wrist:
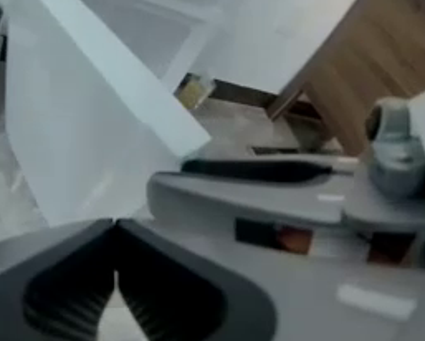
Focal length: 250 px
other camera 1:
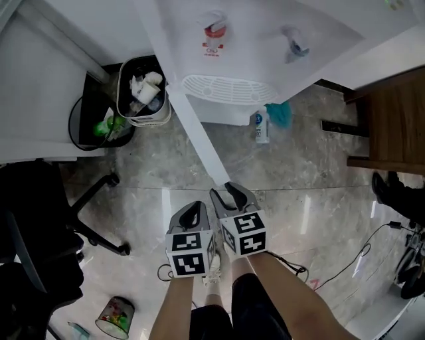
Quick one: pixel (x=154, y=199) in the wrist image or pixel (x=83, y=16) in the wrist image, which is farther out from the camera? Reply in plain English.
Pixel (x=83, y=16) in the wrist image sits farther back.

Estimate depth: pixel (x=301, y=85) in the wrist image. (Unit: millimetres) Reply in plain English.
The depth is 991 millimeters.

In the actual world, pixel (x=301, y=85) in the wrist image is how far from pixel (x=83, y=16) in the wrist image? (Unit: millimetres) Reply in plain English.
It's about 961 millimeters.

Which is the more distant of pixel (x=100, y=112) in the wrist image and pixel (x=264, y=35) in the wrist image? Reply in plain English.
Pixel (x=264, y=35) in the wrist image is farther.

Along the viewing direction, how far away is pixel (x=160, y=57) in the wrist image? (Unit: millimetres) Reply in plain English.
I'd say 381 millimeters.

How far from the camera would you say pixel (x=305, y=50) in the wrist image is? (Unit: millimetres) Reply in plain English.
891 millimeters or so.

